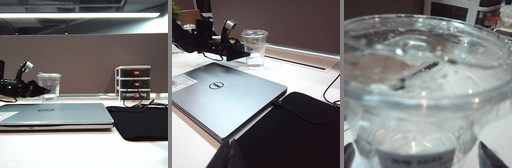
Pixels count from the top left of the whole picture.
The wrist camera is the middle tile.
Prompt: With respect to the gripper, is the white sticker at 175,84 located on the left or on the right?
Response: left

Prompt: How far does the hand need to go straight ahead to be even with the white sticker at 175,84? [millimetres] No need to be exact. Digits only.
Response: 326

